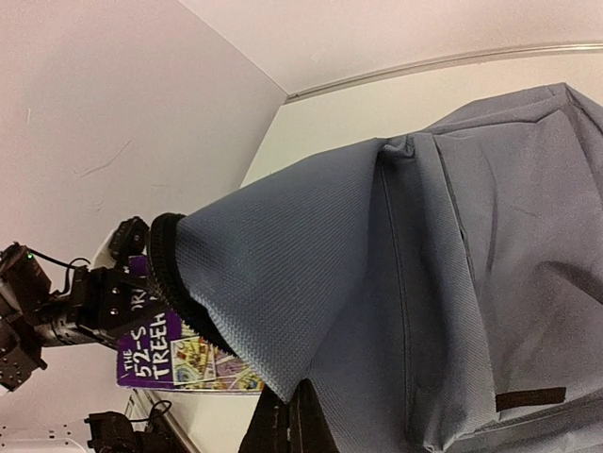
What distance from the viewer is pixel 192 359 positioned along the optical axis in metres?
0.239

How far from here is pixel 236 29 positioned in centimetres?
60.6

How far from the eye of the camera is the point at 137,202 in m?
0.578

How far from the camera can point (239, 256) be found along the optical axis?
88mm

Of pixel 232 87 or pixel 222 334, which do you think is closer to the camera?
pixel 222 334

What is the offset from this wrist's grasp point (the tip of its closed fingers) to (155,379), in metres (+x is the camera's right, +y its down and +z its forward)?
(-0.119, 0.078, 0.143)

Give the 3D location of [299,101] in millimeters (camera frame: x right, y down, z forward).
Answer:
(10, -282, 695)

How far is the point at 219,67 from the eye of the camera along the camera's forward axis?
2.155ft

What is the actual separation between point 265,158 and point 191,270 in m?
0.618

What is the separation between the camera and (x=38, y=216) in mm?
452

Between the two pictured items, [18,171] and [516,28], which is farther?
[18,171]

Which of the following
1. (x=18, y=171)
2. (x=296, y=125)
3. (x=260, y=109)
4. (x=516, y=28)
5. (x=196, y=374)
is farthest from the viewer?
(x=260, y=109)

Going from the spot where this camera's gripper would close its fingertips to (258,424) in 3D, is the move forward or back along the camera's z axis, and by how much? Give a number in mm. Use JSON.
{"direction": "back", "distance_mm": 27}

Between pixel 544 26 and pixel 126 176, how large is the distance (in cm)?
74.8

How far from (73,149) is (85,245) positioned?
178 mm

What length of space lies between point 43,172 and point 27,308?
31.6 cm

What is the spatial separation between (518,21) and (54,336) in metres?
0.716

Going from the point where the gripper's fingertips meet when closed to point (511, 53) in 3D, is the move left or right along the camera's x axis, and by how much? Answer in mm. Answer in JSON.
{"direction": "right", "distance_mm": 323}

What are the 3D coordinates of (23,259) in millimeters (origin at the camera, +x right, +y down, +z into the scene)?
(-275, 32, 248)

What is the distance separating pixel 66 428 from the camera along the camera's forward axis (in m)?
0.350

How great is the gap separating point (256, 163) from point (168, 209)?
21.2 centimetres

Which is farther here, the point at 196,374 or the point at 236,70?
the point at 236,70

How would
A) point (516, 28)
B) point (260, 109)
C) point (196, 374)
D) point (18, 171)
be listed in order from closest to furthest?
point (196, 374) → point (516, 28) → point (18, 171) → point (260, 109)

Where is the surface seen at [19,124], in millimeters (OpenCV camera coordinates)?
(-482, -180, 407)

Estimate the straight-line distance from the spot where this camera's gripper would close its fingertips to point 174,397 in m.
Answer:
0.566

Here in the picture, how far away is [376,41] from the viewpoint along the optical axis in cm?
50.4

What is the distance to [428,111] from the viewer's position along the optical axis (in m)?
0.427
